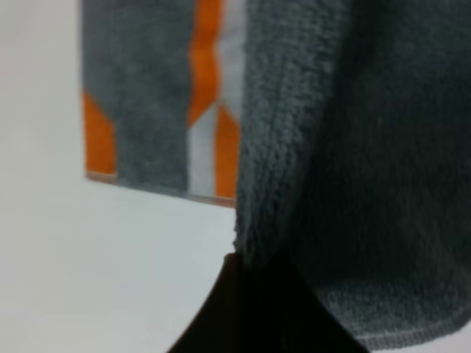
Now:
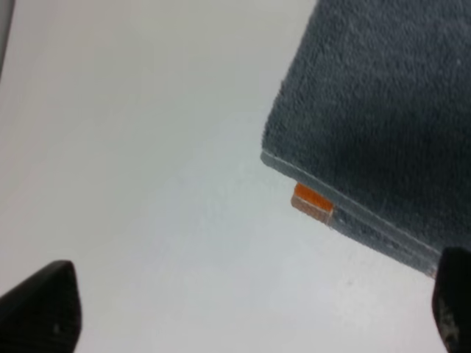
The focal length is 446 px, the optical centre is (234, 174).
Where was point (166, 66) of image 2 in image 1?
out of view
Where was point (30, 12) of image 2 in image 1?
out of view
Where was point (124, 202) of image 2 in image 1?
out of view
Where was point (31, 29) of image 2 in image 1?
out of view
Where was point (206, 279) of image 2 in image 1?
[16, 234]
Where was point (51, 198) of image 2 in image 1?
out of view
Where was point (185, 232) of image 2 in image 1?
out of view
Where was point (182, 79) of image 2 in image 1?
out of view
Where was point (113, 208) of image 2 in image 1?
out of view
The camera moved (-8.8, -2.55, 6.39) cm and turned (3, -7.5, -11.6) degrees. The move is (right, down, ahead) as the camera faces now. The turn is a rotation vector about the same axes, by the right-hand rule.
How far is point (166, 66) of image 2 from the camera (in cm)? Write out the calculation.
Match in image 1: out of view, so can't triangulate
Estimated depth ≈ 22.5 cm
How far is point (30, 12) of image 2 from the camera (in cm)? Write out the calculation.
Match in image 1: out of view, so can't triangulate
Estimated depth ≈ 27.5 cm
